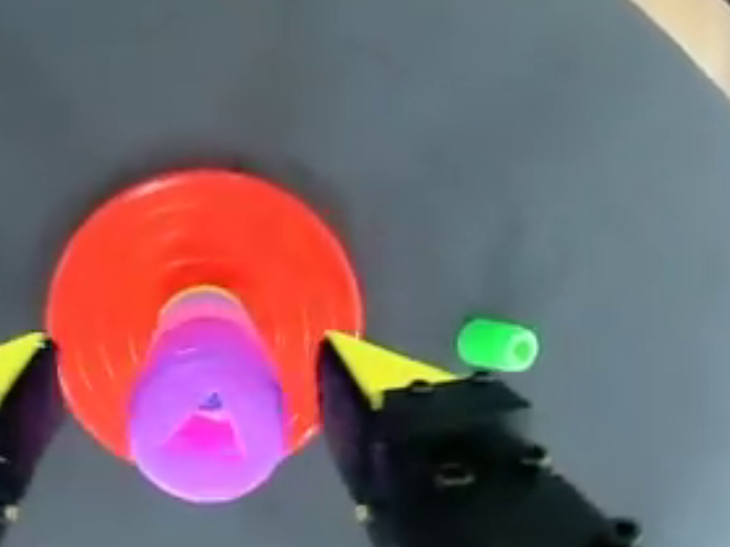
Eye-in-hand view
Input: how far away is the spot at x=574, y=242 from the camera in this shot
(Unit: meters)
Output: 0.361 m
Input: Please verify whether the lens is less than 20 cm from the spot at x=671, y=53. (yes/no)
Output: no
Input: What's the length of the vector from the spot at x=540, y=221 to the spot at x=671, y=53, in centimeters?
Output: 20.9 cm
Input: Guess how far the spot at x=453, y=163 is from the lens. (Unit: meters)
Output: 0.335 m
